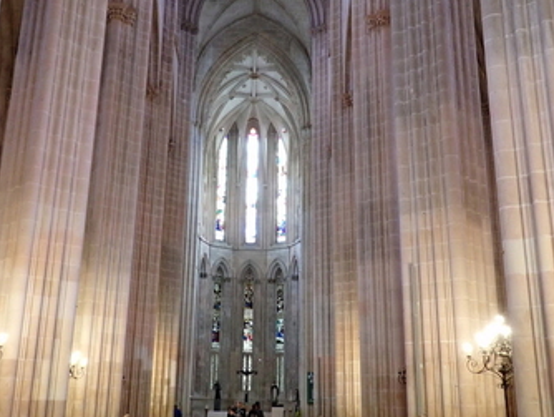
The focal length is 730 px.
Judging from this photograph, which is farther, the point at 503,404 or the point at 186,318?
the point at 186,318

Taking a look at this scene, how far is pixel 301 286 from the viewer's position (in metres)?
45.3

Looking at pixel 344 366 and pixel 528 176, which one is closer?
pixel 528 176

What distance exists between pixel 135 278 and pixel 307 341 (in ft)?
46.2

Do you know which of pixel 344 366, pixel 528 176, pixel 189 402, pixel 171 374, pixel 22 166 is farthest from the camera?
pixel 189 402

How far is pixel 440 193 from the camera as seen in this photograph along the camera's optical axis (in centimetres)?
1339

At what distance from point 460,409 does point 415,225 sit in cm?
329

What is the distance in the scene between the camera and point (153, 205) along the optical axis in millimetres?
26288

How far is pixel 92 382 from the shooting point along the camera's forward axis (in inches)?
666

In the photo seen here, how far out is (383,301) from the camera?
18.8 metres

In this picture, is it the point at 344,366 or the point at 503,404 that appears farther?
the point at 344,366

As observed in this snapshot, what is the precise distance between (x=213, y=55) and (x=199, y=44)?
1793mm

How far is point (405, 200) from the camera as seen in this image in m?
14.1

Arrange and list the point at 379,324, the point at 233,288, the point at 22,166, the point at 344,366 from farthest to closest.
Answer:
the point at 233,288
the point at 344,366
the point at 379,324
the point at 22,166

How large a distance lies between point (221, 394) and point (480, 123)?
36234 millimetres

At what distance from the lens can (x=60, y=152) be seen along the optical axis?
1340 centimetres

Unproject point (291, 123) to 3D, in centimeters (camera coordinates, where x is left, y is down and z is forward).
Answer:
(-95, -576, 4940)

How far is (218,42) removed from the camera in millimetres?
40256

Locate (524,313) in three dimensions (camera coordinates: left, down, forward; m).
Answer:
(-2.83, 1.18, 8.56)

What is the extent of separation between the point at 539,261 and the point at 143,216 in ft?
61.2

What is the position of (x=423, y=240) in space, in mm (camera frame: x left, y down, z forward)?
(-2677, 562, 13538)

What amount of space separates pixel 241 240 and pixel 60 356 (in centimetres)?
3735

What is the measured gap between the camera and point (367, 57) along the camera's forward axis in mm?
20921
